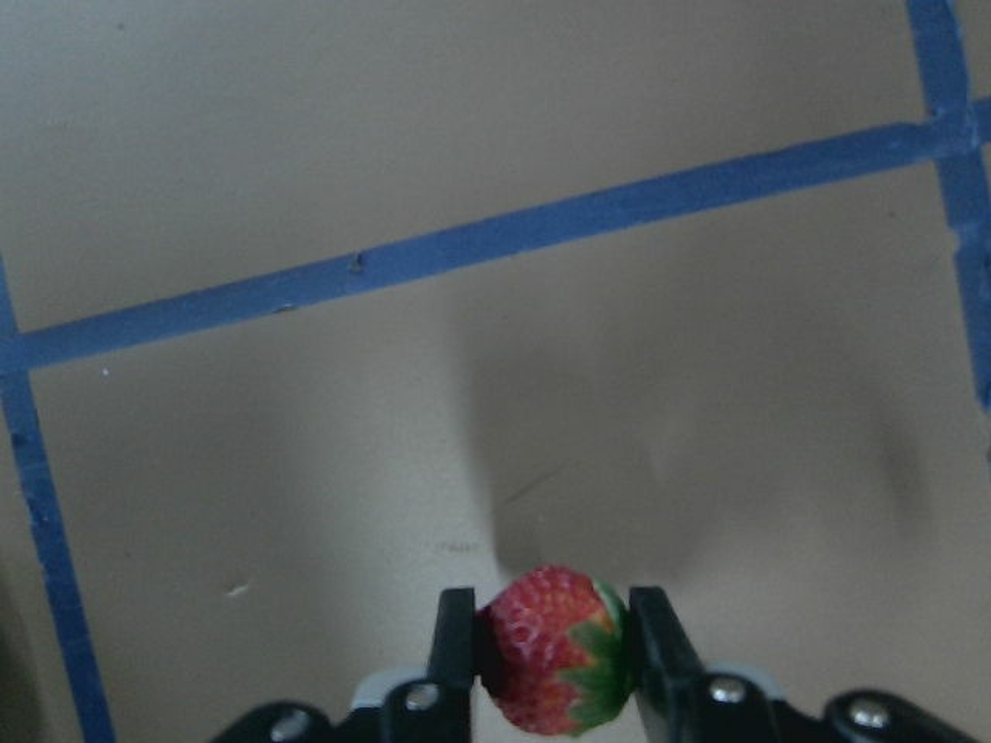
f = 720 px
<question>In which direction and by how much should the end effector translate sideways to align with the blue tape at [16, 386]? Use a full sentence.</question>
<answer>The off-center distance of the blue tape at [16, 386] from the gripper centerline is 0.141 m to the left.</answer>
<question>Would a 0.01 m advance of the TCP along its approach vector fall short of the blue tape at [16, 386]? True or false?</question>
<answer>True.</answer>
